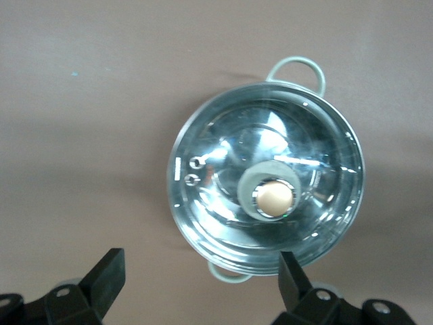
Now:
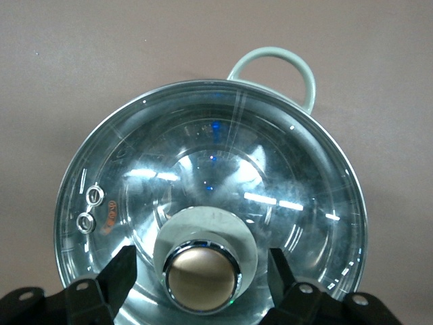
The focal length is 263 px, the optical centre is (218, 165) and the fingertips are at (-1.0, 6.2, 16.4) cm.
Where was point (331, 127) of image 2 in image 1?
[333, 101]
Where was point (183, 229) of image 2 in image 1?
[257, 175]
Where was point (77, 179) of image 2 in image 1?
[181, 154]
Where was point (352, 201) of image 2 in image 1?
[354, 154]
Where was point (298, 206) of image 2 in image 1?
[315, 161]
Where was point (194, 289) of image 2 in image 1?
[271, 205]
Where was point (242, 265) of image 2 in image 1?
[295, 190]
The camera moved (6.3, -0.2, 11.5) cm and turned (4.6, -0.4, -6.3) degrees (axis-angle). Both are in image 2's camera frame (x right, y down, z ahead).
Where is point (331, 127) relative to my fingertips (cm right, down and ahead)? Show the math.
Same point in image 1: (333, 101)
Lens distortion: small
Without the rotation = (333, 101) rotated by (-4.6, 0.4, 6.3) degrees = (339, 136)
Parallax in y = 136 - 127 = 9 px, too small to triangulate
Depth ≈ 32.4 cm
Right of the camera = (x - centre x) × depth / focal length = (331 - 218) × 32.4 / 263 = 13.9 cm
Down from the camera = (y - centre y) × depth / focal length = (127 - 165) × 32.4 / 263 = -4.7 cm
From the fingertips = (right, down, depth) - fingertips = (13.9, -4.7, 32.4) - (-1.0, 6.2, 16.4) = (14.9, -10.9, 16.0) cm
Between the fingers? no
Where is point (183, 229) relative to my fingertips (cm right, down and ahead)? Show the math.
Same point in image 1: (257, 175)
Lens distortion: small
Without the rotation = (257, 175) rotated by (-4.6, 0.4, 6.3) degrees = (257, 201)
Parallax in x = 257 - 183 = 74 px
Pixels from centre = 257 - 218 = 39 px
Depth = (focal length × move right - pixels from centre × move ahead) / parallax = (263 × 6.3 - 39 × 11.5) / 74 = (1656.9 - 448.5) / 74 = 1208.4 / 74 = 16.3 cm
Right of the camera = (x - centre x) × depth / focal length = (183 - 218) × 16.3 / 263 = -2.2 cm
Down from the camera = (y - centre y) × depth / focal length = (229 - 165) × 16.3 / 263 = 4.0 cm
From the fingertips = (right, down, depth) - fingertips = (-2.2, 4.0, 16.3) - (-1.0, 6.2, 16.4) = (-1.2, -2.2, -0.1) cm
Between the fingers? no
